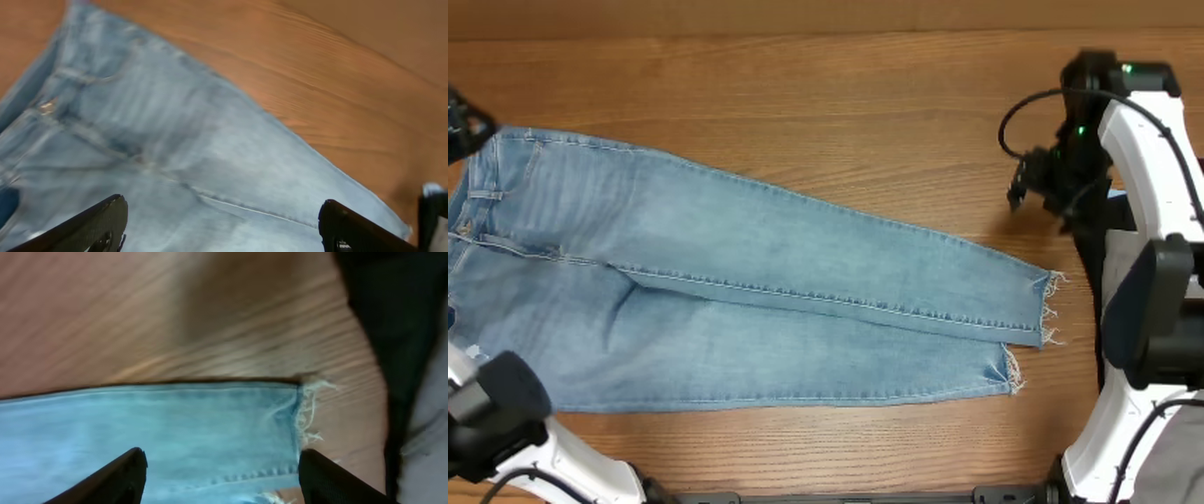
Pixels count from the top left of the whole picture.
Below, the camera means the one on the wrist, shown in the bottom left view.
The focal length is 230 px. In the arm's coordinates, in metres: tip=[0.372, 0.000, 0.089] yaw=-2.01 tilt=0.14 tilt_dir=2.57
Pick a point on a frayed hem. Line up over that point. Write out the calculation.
Frayed hem: pixel (304, 413)
Where the gripper would land: (224, 358)
Error right in the picture ≈ 0.069 m
Error up in the picture ≈ -0.053 m
Picture right, in the arm's axes = (cos(yaw), sin(yaw)) = (cos(-2.01), sin(-2.01)) = (-0.425, -0.905)
Picture up, in the arm's axes = (-sin(yaw), cos(yaw)) = (0.905, -0.425)
Move = error right × picture right + error up × picture up = 0.069 × (-0.425, -0.905) + (-0.053) × (0.905, -0.425) = (-0.077, -0.040) m
Goal = tip + move = (0.372, 0.000) + (-0.077, -0.040) = (0.295, -0.040) m
Distance to move = √((-0.077)² + (-0.040)²) = 0.087 m
Lined up before moving (within 0.02 m)? 0.087 ≥ 0.02, so no
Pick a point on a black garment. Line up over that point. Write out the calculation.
Black garment: pixel (399, 322)
Where the gripper would land: (224, 358)
Error right in the picture ≈ 0.098 m
Error up in the picture ≈ 0.039 m
Picture right, in the arm's axes = (cos(yaw), sin(yaw)) = (cos(-2.01), sin(-2.01)) = (-0.425, -0.905)
Picture up, in the arm's axes = (-sin(yaw), cos(yaw)) = (0.905, -0.425)
Move = error right × picture right + error up × picture up = 0.098 × (-0.425, -0.905) + 0.039 × (0.905, -0.425) = (-0.006, -0.105) m
Goal = tip + move = (0.372, 0.000) + (-0.006, -0.105) = (0.366, -0.105) m
Distance to move = √((-0.006)² + (-0.105)²) = 0.105 m
Lined up before moving (within 0.02 m)? 0.105 ≥ 0.02, so no
